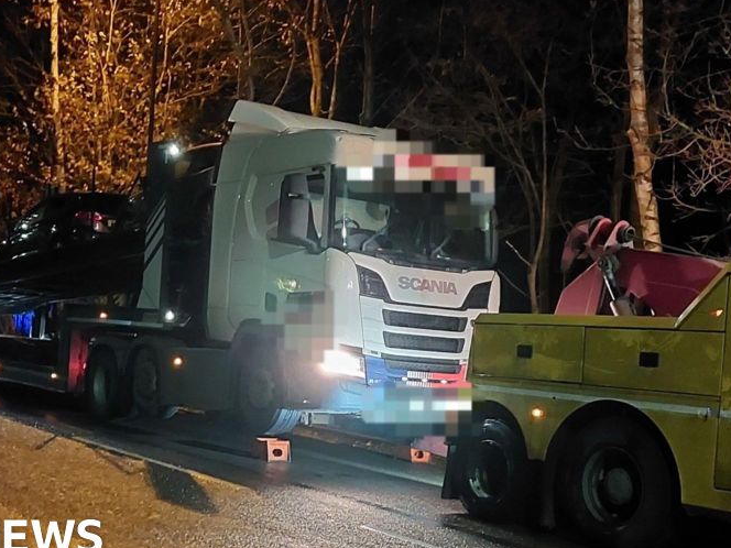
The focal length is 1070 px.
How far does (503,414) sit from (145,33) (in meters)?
18.4

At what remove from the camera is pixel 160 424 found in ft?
45.0

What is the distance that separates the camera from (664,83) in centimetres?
1531

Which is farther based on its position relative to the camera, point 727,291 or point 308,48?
point 308,48

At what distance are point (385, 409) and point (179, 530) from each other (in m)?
3.43

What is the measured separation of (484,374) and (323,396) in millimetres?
2307

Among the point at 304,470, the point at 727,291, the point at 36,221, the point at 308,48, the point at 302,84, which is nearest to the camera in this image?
the point at 727,291

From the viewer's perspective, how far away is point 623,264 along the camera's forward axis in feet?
30.6

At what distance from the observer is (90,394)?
14133 millimetres

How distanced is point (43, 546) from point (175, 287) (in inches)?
246

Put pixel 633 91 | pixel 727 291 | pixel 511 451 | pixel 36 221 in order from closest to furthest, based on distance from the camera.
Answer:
1. pixel 727 291
2. pixel 511 451
3. pixel 633 91
4. pixel 36 221

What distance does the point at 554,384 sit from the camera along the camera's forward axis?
8.04 metres

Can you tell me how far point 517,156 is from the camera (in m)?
22.2

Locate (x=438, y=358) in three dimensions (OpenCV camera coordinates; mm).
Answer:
(737, 849, 10801)

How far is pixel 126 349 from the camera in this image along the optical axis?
44.7 ft

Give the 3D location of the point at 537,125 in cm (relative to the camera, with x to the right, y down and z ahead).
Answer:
(375, -322, 2348)

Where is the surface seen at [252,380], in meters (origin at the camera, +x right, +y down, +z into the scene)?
(-1.21, 1.14, 11.41)

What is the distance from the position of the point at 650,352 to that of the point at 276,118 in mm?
5796

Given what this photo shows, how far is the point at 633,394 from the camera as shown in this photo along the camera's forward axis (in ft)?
24.3

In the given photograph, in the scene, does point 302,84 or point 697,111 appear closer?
point 697,111

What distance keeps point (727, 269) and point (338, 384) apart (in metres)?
4.44

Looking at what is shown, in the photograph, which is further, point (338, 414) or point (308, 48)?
point (308, 48)

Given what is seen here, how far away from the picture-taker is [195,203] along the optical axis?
1264cm
